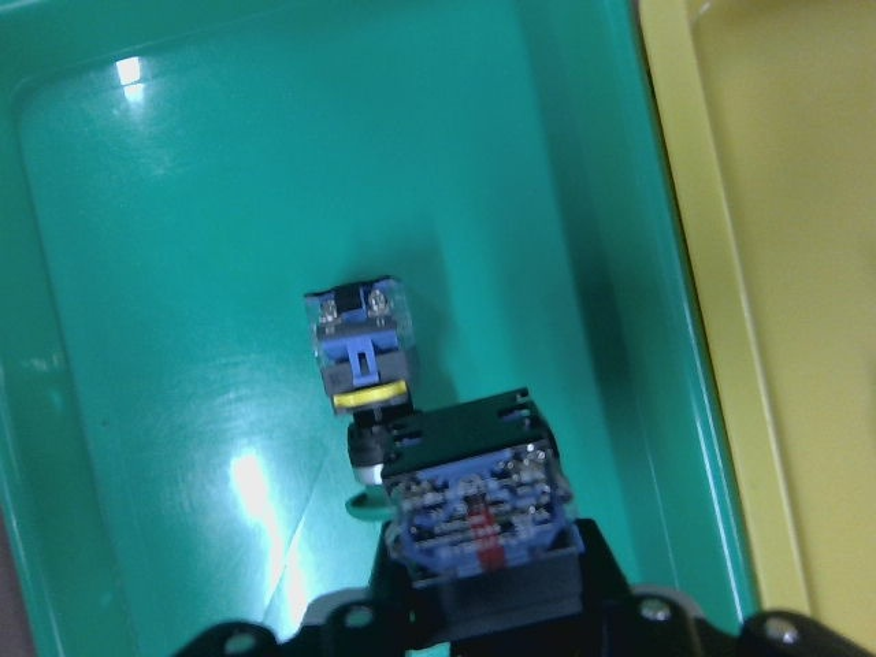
In the photo, the held green button at column 367, row 505 is found to the left of the gripper.
Looking down the gripper's axis, the fingertips are behind the held green button at column 367, row 505 by 6.8 centimeters.
